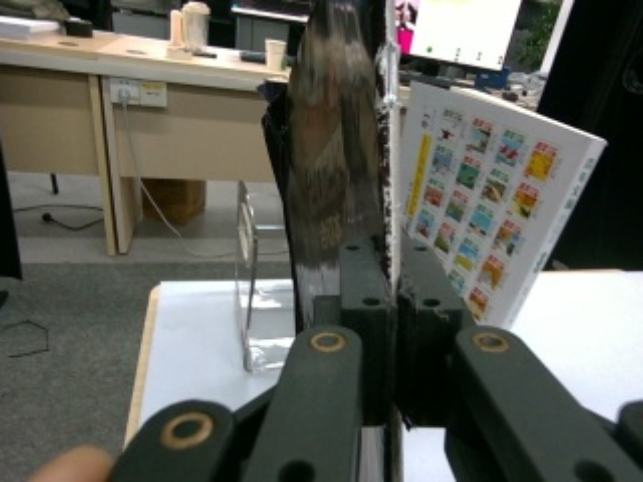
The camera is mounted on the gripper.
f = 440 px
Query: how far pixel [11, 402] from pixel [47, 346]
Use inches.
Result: 7.8 in
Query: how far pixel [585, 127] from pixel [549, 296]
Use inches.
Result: 44.6 in
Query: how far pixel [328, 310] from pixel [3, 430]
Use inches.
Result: 50.5 in
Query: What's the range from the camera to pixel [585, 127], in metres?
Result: 1.454 m
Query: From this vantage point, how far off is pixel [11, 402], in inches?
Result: 43.8 in
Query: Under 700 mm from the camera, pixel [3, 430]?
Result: no
